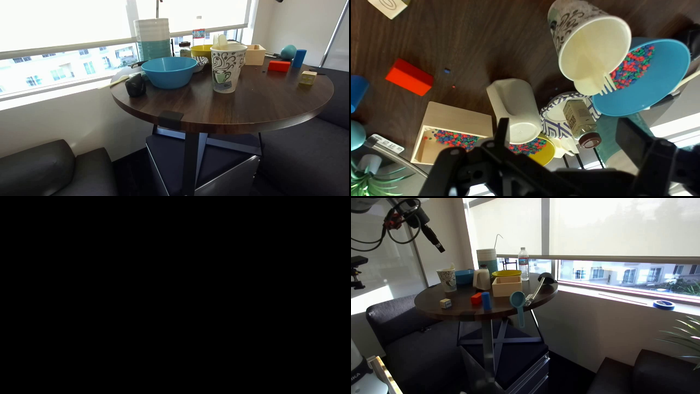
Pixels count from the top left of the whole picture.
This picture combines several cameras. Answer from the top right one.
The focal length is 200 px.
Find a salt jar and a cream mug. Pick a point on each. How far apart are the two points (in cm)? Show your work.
Salt jar: pixel (580, 117), depth ~ 42.6 cm
Cream mug: pixel (517, 106), depth ~ 34.9 cm
Difference in the image plane ~ 13.2 cm
Depth difference = 42.6 - 34.9 = 7.7 cm
Total distance = sqrt(difference in the image plane**2 + depth difference**2) = sqrt(13.2**2 + 7.7**2) = 15.3 cm
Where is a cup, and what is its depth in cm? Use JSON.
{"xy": [566, 25], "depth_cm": 24.2}
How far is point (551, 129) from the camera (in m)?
0.500
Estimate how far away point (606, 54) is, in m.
0.276
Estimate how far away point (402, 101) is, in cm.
39.7
